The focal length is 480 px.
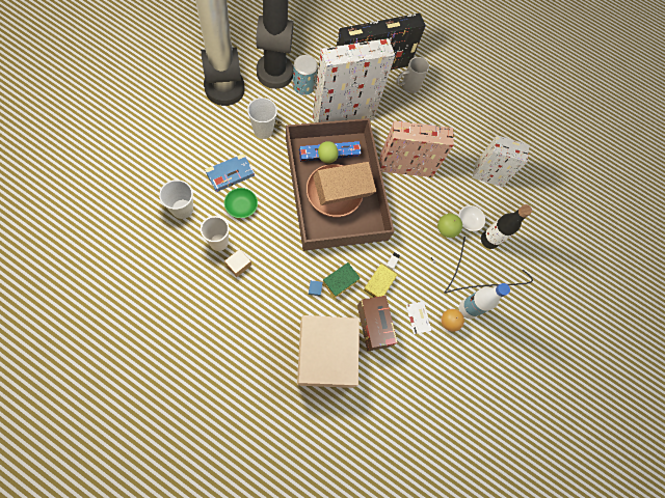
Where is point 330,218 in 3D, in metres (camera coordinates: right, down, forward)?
(-0.005, -0.092, 1.449)

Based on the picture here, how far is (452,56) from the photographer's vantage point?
5.617 ft

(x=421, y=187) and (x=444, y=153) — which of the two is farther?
(x=421, y=187)

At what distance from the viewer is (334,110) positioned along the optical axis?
57.61 inches

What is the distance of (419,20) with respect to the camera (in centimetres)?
150.4

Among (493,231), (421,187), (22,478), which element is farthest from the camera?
(421,187)

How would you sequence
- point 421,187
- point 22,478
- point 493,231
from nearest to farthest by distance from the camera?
point 22,478
point 493,231
point 421,187

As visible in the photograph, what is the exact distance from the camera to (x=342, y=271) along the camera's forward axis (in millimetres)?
1366

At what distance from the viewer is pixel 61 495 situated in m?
1.14

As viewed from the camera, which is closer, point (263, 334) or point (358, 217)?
point (263, 334)

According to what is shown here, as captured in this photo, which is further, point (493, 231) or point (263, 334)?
point (493, 231)

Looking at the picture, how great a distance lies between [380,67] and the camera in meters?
1.33

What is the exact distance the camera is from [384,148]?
4.788 feet

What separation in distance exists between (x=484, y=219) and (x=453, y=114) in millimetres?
397

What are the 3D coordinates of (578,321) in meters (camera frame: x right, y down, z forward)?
(0.730, 0.215, 1.434)

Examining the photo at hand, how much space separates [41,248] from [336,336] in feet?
2.77

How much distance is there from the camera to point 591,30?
6.006ft

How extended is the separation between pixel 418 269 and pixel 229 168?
2.096 ft

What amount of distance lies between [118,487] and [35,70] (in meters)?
1.25

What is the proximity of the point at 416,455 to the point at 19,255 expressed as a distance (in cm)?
119.1

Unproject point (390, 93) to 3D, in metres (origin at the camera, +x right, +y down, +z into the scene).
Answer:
(0.195, -0.524, 1.628)

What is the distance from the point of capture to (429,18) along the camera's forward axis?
175.9 cm

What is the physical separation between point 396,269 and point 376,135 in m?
0.46
